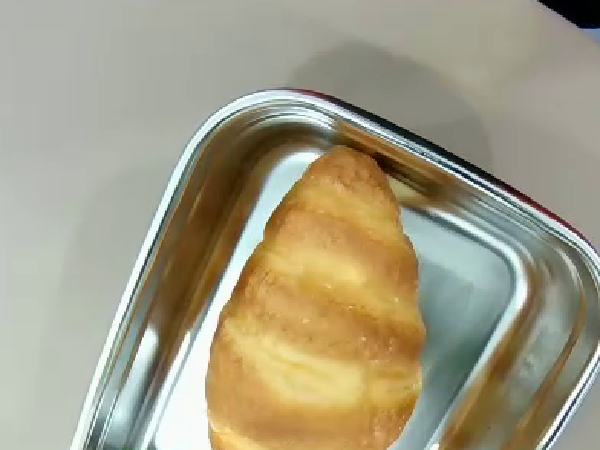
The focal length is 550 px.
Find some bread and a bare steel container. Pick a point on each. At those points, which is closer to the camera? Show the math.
Bread: pixel (314, 368), depth ~ 15.4 cm
Bare steel container: pixel (515, 290), depth ~ 18.7 cm
Compare the depths: 15.4 < 18.7
Closer: bread
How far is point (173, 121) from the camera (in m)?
0.19
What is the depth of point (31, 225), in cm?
20.2
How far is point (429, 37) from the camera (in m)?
0.17
